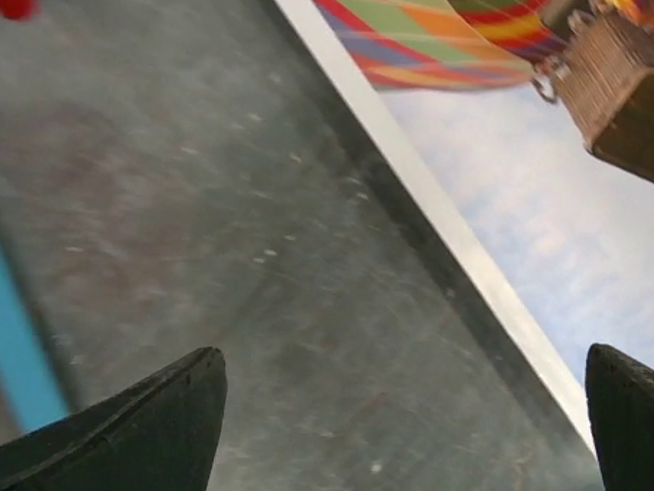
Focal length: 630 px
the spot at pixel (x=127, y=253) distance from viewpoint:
351mm.
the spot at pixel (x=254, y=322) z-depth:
347mm.
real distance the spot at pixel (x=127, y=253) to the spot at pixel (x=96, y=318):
38mm.
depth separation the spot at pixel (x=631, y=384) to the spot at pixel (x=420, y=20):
240mm.
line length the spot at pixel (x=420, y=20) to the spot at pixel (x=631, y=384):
283mm.
